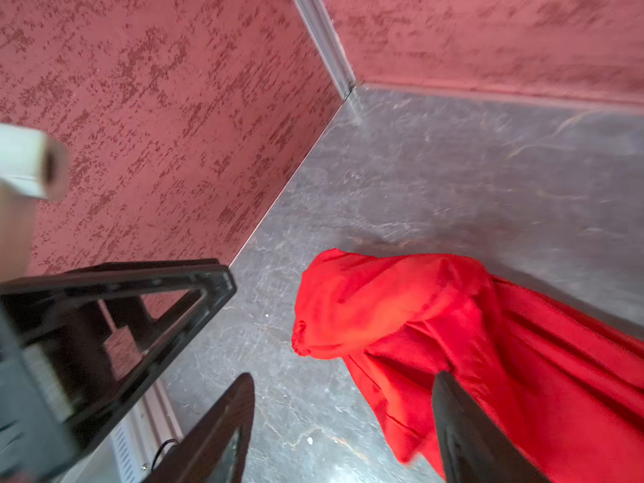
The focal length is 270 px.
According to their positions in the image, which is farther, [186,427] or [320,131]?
[320,131]

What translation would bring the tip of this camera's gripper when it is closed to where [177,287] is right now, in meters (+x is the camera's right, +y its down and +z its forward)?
(-0.072, -0.029, 0.036)

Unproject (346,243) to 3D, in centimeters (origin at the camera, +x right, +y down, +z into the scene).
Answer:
(4.4, 0.3, 46.0)

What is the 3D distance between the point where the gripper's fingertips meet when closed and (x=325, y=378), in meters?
0.317

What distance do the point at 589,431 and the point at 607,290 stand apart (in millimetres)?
138

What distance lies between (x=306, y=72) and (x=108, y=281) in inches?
24.53

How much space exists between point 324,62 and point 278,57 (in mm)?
124

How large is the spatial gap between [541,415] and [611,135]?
33.4 centimetres

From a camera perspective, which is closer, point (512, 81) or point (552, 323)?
point (552, 323)

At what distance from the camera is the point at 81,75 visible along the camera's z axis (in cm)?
40.1

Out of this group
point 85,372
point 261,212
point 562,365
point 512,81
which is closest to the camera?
point 85,372

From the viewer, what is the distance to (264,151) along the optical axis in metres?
0.617

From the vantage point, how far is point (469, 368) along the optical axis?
0.223m

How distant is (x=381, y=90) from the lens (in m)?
0.580

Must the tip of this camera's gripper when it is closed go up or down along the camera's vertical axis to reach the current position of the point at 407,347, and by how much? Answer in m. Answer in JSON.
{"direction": "down", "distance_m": 0.051}

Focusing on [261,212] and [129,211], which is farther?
[261,212]

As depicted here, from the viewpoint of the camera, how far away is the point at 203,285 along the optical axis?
0.135 m

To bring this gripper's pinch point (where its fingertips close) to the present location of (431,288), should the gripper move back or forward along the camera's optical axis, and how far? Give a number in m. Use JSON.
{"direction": "forward", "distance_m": 0.146}

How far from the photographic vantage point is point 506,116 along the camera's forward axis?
15.92 inches

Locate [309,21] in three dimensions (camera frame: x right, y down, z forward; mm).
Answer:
(-25, -432, 563)

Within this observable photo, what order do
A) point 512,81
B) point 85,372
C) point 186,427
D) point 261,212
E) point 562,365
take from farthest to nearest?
point 261,212 > point 186,427 > point 512,81 > point 562,365 > point 85,372

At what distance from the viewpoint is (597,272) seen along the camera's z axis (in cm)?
27.5

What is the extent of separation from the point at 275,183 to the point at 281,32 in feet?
0.950

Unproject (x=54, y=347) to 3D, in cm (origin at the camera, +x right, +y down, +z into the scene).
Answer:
(-9.7, 3.6, 10.6)

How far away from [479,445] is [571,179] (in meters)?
0.402

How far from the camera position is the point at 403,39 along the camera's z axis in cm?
48.7

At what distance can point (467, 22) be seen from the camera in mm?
389
